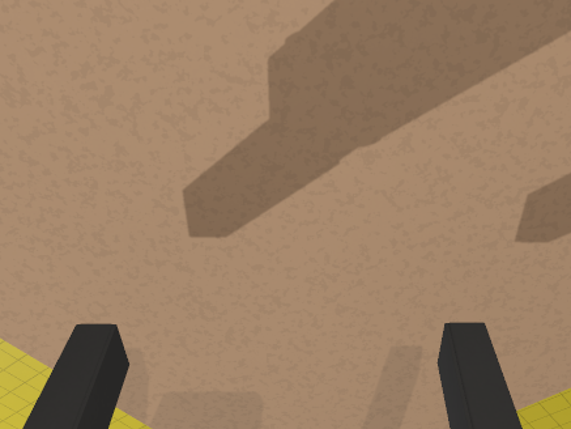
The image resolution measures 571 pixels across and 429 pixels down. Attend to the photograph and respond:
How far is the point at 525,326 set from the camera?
6.63 inches

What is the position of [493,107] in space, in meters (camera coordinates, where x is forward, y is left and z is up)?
(0.126, -0.049, 0.025)

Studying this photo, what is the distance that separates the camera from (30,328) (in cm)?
18.3

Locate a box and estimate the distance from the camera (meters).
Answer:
(310, 137), 0.135 meters

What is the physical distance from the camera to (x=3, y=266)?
16.7 centimetres

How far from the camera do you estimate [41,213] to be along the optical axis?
155 mm

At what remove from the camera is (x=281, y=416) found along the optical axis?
203 mm

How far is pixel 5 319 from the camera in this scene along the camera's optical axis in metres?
0.181

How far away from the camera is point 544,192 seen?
139 mm

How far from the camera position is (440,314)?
16.8 centimetres

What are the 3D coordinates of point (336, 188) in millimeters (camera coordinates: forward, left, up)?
(143, -13, 7)
